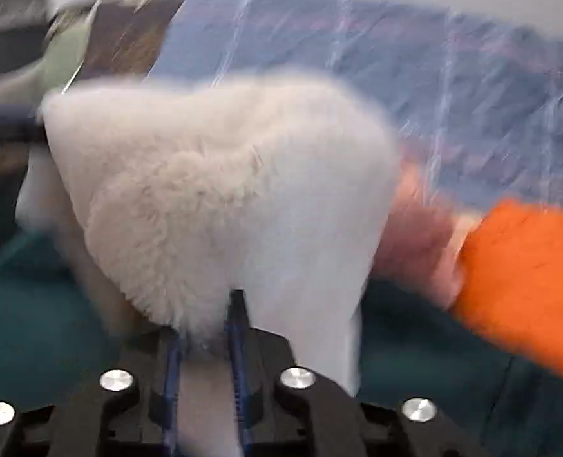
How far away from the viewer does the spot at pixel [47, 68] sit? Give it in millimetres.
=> 1377 mm
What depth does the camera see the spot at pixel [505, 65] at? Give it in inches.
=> 34 in
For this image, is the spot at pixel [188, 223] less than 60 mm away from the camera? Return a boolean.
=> false
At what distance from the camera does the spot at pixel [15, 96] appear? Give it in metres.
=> 1.26 m
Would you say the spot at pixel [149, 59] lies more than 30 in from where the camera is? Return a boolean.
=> true
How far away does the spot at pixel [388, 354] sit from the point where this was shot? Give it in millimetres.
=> 264 mm
